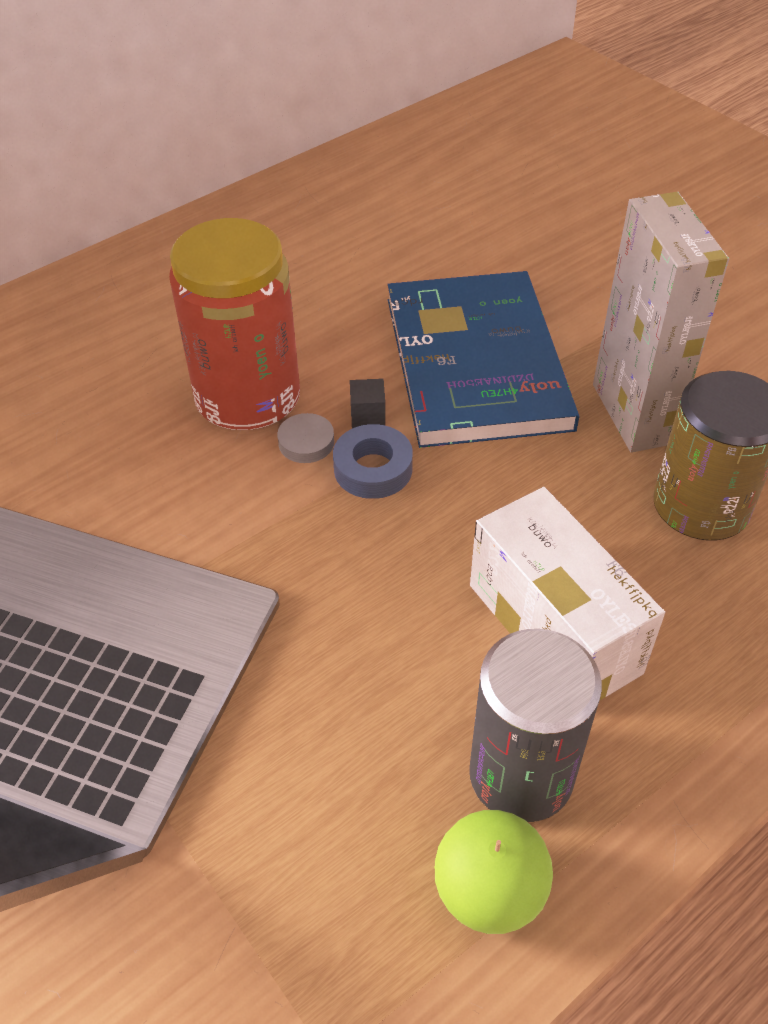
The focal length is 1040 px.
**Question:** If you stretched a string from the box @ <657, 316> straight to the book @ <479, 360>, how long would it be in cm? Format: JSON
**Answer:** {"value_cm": 18.2}

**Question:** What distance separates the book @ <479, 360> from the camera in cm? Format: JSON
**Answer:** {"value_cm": 88.4}

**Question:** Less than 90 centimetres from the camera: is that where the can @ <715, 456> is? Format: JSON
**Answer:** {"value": true}

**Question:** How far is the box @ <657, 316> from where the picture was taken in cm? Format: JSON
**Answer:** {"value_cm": 74.2}

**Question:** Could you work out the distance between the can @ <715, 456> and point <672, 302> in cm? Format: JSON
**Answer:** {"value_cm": 11.1}

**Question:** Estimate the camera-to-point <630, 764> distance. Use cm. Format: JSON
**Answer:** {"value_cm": 66.4}

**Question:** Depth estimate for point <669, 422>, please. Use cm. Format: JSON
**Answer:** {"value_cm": 82.1}

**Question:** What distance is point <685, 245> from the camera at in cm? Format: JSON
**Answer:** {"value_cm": 71.3}

